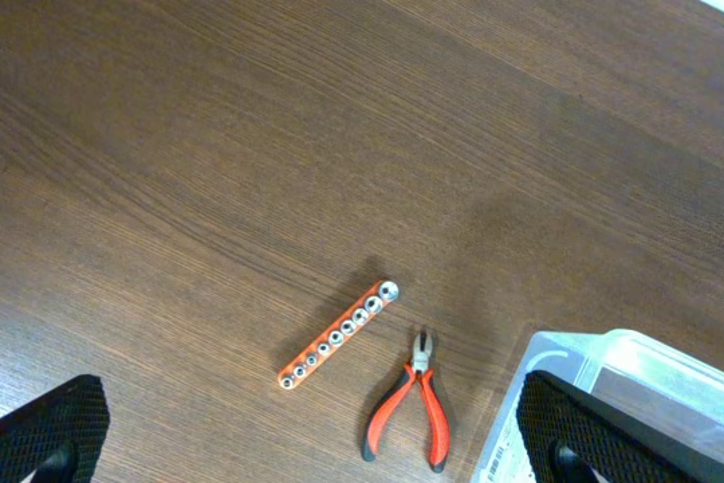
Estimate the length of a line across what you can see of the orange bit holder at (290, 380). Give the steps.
True size ~ 12.3 cm
Edge pixels: (281, 387), (393, 283)
Apparent size = sqrt((393 - 281)**2 + (387 - 283)**2) = 153 px
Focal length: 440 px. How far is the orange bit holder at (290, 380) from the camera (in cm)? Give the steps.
Depth = focal length * true size / apparent size = 440 * 12.3 / 153 = 35.4 cm
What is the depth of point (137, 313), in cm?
35.1
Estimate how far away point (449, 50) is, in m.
0.40
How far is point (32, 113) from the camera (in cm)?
36.1
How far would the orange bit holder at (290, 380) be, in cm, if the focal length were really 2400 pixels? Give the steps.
Depth = focal length * true size / apparent size = 2400 * 12.3 / 153 = 192.9 cm
